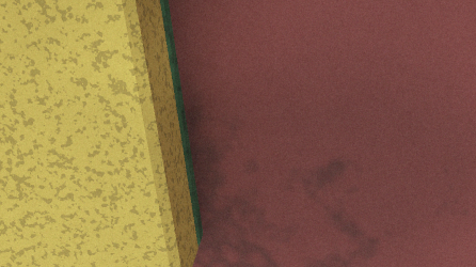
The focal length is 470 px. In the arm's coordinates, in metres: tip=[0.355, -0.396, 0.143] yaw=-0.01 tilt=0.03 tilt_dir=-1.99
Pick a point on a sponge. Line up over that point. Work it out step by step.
Sponge: pixel (43, 64)
Going straight down, the gripper lands at: (300, 147)
Offset right in the picture ≈ -0.052 m
Offset up in the picture ≈ 0.031 m
Picture right, in the arm's axes = (cos(yaw), sin(yaw)) = (cos(-0.01), sin(-0.01)) = (1.000, -0.010)
Picture up, in the arm's axes = (-sin(yaw), cos(yaw)) = (0.010, 1.000)
Move = offset right × picture right + offset up × picture up = -0.052 × (1.000, -0.010) + 0.031 × (0.010, 1.000) = (-0.052, 0.032) m
Goal = tip + move = (0.355, -0.396) + (-0.052, 0.032) = (0.303, -0.364) m
Length of the move = √((-0.052)² + 0.032²) = 0.061 m
Already lined up (within 0.02 m)? 0.061 ≥ 0.02, so no
